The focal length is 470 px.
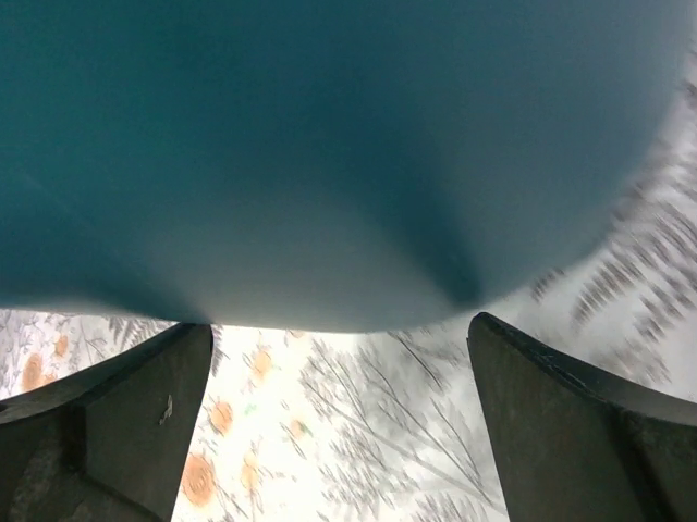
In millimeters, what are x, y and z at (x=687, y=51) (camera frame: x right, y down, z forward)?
(124, -77, 173)

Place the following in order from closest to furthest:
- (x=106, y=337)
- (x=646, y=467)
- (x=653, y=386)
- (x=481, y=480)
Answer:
(x=646, y=467) < (x=653, y=386) < (x=481, y=480) < (x=106, y=337)

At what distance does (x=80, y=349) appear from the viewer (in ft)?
1.26

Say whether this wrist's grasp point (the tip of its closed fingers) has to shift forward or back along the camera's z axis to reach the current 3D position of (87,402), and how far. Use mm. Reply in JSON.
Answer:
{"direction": "back", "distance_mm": 71}

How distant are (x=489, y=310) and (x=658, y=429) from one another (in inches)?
5.28

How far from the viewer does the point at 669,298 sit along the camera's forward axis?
0.524 feet

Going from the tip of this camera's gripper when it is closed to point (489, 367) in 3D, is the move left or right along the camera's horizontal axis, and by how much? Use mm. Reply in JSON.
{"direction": "right", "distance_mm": 42}

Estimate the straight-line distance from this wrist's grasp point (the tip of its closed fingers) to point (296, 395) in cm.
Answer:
10.8

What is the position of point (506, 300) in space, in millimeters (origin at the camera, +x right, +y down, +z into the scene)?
(64, 16, 190)

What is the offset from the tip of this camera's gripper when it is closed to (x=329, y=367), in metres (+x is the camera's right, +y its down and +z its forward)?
(-0.007, 0.033, 0.085)

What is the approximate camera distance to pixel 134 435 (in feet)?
0.31

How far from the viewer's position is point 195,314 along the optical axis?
0.431 ft

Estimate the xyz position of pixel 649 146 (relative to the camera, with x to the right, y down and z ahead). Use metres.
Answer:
(0.110, -0.042, 0.173)

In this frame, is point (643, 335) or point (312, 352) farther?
point (312, 352)

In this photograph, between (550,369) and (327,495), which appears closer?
(550,369)

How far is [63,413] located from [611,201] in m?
0.18

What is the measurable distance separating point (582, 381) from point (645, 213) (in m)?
0.11

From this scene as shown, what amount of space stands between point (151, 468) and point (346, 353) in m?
0.14

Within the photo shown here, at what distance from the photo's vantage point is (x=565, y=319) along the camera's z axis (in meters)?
0.18

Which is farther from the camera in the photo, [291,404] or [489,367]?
[291,404]

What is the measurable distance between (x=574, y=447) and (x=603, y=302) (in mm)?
105

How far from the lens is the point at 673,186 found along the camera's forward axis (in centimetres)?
16.6

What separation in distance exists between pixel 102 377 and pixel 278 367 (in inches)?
6.53

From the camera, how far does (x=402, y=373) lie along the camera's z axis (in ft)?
0.69

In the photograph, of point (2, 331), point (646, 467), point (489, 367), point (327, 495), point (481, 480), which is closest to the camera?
point (646, 467)

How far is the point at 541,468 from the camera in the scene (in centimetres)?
9.5

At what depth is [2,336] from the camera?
1.594ft
